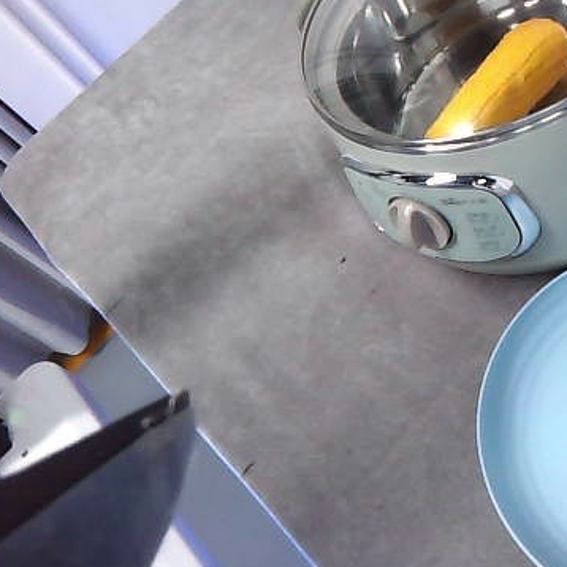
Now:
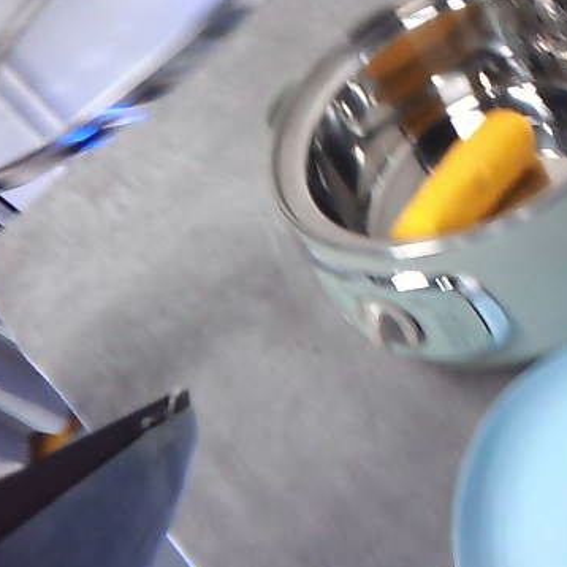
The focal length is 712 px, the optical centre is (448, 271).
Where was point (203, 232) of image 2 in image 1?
[230, 145]
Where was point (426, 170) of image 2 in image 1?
[457, 81]
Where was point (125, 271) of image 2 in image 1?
[153, 182]
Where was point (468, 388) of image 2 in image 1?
[495, 293]
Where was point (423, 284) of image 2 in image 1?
[456, 183]
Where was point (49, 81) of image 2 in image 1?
[71, 2]
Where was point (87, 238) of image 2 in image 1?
[114, 150]
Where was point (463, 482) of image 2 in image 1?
[488, 380]
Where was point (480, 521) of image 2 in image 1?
[503, 417]
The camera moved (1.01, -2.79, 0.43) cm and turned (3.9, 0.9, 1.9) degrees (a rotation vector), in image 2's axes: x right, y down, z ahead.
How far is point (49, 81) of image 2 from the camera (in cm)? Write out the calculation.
Same point in image 1: (71, 2)
Lens distortion: small
Without the rotation = (71, 2) rotated by (-3.9, -0.9, -1.9) degrees = (57, 67)
Parallax in y = 67 - 81 = -14 px
Pixels from centre = 67 - 271 = -204 px
Depth = (focal length * move down - pixels from centre * move ahead) / parallax = (712 * (-2.79) - (-204) * 0.43) / (-14) = (-1986.48 - (-87.72)) / (-14) = -1898.76 / (-14) = 135.6 cm
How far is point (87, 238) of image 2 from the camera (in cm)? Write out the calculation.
Same point in image 1: (114, 150)
Lens distortion: small
Without the rotation = (114, 150) rotated by (-3.9, -0.9, -1.9) degrees = (100, 210)
Parallax in y = 210 - 238 = -28 px
Pixels from centre = 210 - 271 = -61 px
Depth = (focal length * move down - pixels from centre * move ahead) / parallax = (712 * (-2.79) - (-61) * 0.43) / (-28) = (-1986.48 - (-26.23)) / (-28) = -1960.25 / (-28) = 70.0 cm
